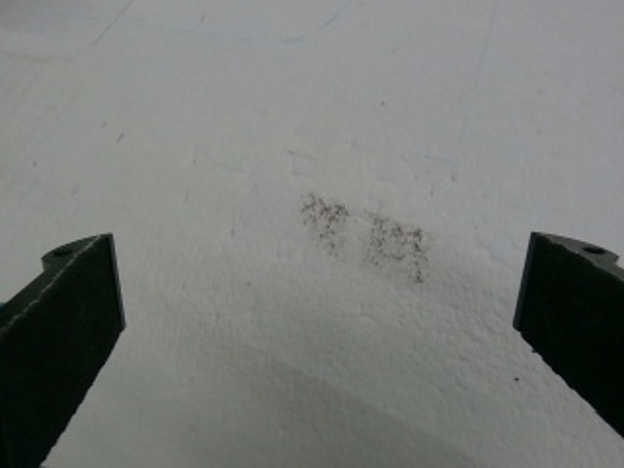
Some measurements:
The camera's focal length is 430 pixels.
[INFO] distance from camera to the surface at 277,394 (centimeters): 14
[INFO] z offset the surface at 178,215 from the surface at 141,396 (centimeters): 3
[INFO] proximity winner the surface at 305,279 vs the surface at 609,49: surface at 305,279
